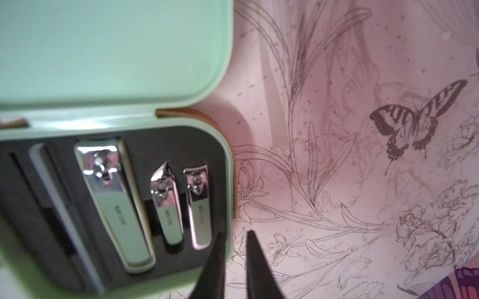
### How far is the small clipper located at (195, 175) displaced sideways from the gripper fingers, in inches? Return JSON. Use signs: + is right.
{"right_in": -0.9}

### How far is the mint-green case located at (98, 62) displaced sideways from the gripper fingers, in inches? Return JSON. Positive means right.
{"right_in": -1.9}

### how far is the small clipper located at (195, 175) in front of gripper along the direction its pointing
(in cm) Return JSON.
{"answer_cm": 1.1}

